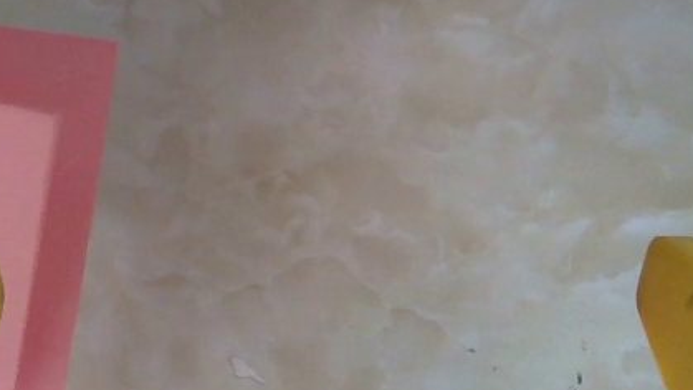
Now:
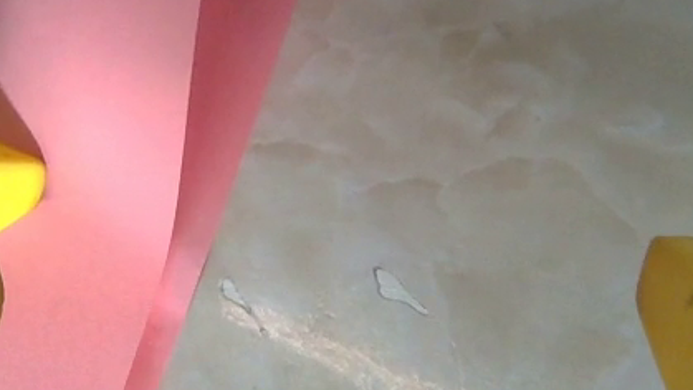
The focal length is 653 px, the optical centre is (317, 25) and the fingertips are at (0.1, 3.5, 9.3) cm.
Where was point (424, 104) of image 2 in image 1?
[248, 232]
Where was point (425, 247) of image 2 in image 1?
[259, 332]
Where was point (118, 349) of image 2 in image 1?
out of view
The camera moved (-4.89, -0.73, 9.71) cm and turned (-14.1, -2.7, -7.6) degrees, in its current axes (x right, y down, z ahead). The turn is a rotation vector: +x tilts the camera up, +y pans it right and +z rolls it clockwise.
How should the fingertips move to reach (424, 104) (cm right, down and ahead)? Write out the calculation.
Match in image 1: (248, 232)
Lens distortion: small
Corrected for the turn = (248, 232) rotated by (14.1, 2.7, 7.6) degrees = (266, 56)
Parallax in x = 266 − 424 = -158 px
Pixels from centre = 266 − 317 = -51 px
Depth = (focal length × move right − pixels from centre × move ahead) / parallax = (653 × (-4.89) − (-51) × 9.71) / (-158) = (-3193.17 − (-495.21)) / (-158) = -2697.96 / (-158) = 17.1 cm
Right of the camera = (x − centre x) × depth / focal length = (424 − 317) × 17.1 / 653 = 2.8 cm
Down from the camera = (y − centre y) × depth / focal length = (104 − 25) × 17.1 / 653 = 2.1 cm
Offset = (right, down, depth) − fingertips = (2.8, 2.1, 17.1) − (0.1, 3.5, 9.3) = (2.7, -1.4, 7.8) cm
Is that point where the fingertips would close? no
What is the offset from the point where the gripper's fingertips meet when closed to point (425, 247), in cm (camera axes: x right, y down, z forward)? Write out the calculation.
Match in image 1: (259, 332)
Lens distortion: small
Corrected for the turn = (259, 332) rotated by (14.1, 2.7, 7.6) degrees = (267, 145)
Parallax in x = 267 − 425 = -158 px
Pixels from centre = 267 − 317 = -50 px
Depth = (focal length × move right − pixels from centre × move ahead) / parallax = (653 × (-4.89) − (-50) × 9.71) / (-158) = (-3193.17 − (-485.5)) / (-158) = -2707.67 / (-158) = 17.1 cm
Right of the camera = (x − centre x) × depth / focal length = (425 − 317) × 17.1 / 653 = 2.8 cm
Down from the camera = (y − centre y) × depth / focal length = (247 − 25) × 17.1 / 653 = 5.8 cm
Offset = (right, down, depth) − fingertips = (2.8, 5.8, 17.1) − (0.1, 3.5, 9.3) = (2.7, 2.3, 7.8) cm
Is that point where the fingertips would close? no
